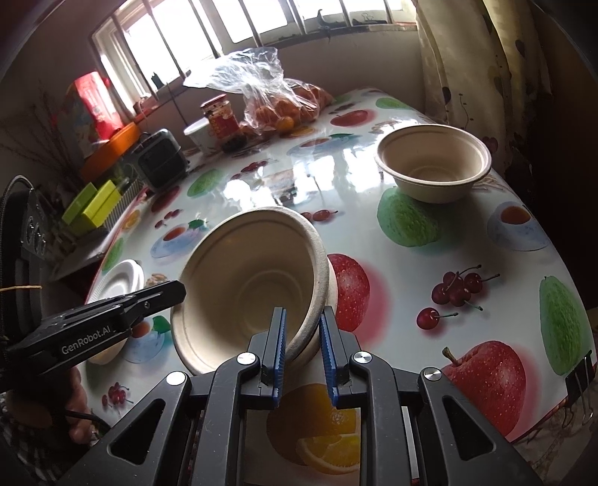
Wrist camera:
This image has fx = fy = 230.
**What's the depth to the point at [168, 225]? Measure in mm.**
365 millimetres

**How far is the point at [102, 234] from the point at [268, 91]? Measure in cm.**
62.0 centimetres

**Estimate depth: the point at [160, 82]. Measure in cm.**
54.6 centimetres

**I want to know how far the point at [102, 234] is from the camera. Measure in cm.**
51.2 centimetres

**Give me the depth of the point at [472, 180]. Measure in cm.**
14.7 centimetres

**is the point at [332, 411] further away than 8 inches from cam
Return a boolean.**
False

